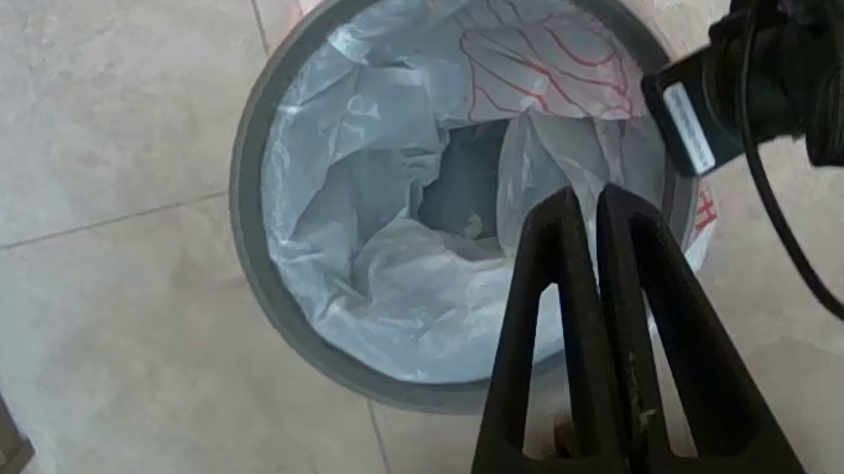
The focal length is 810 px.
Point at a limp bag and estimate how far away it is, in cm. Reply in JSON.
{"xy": [459, 105], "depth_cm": 54.7}
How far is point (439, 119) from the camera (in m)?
0.558
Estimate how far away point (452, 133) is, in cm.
60.5
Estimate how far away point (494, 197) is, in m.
0.618
